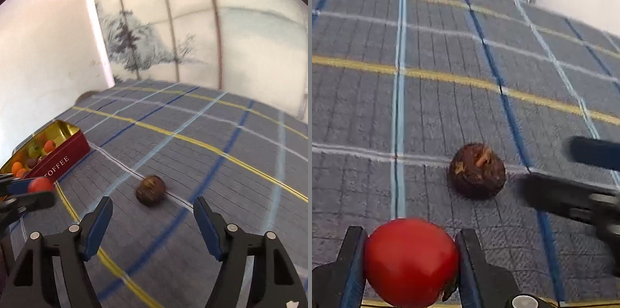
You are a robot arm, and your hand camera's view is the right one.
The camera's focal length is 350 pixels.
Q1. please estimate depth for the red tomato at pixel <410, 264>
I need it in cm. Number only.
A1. 10.0

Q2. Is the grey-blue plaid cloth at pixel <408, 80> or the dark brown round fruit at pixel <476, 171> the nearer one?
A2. dark brown round fruit

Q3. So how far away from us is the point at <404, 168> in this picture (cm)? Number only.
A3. 23.5

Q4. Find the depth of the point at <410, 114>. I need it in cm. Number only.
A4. 27.6

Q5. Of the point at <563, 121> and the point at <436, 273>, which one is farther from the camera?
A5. point at <563, 121>

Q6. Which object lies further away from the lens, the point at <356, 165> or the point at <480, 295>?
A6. point at <356, 165>

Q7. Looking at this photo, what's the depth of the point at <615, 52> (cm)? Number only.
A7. 58.3

